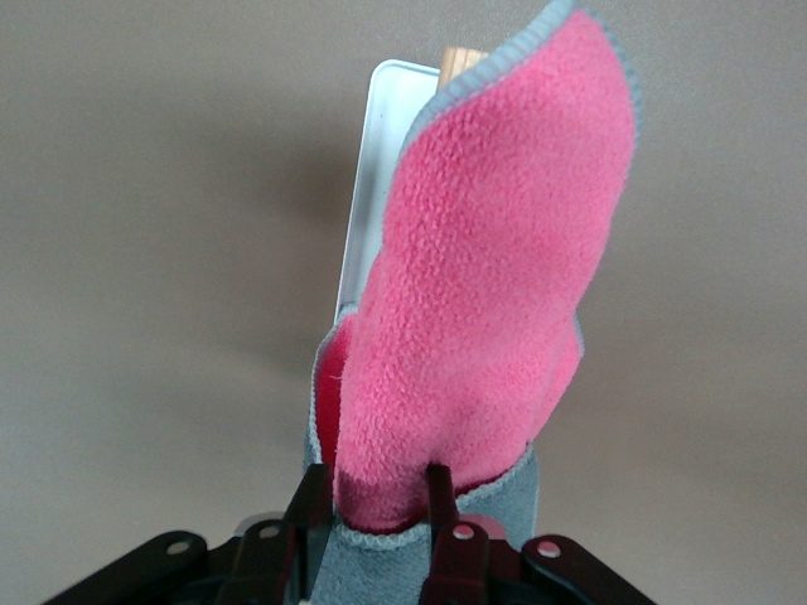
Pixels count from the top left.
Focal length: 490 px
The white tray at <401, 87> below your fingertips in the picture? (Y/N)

N.

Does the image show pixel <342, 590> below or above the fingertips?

Pixel <342, 590> appears below the fingertips in the image.

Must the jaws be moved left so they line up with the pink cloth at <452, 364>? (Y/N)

N

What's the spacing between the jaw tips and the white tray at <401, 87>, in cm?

From the fingertips, the distance to the white tray at <401, 87> comes to 17.4 cm.

